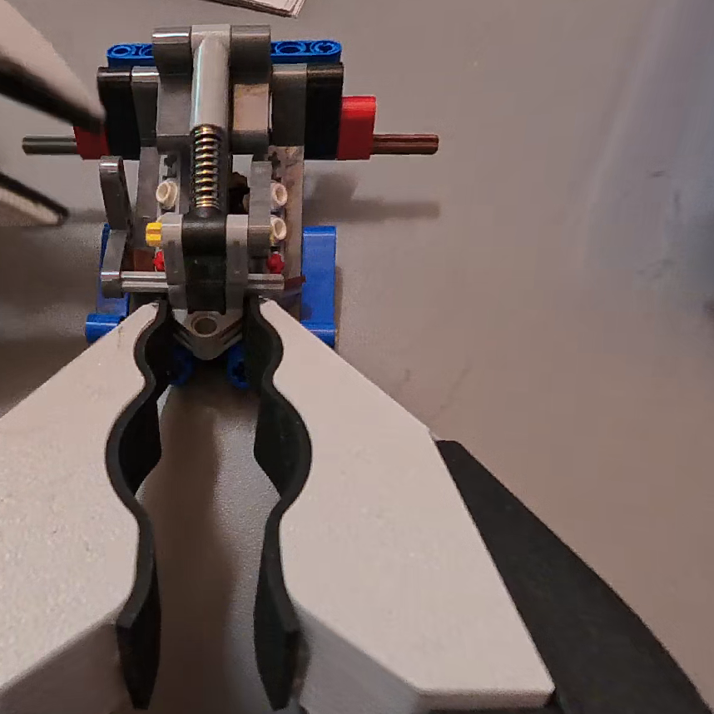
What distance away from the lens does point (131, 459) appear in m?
0.097

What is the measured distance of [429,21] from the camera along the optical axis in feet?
0.691

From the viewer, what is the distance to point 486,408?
6.54 inches

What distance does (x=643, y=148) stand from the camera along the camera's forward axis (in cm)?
19.7
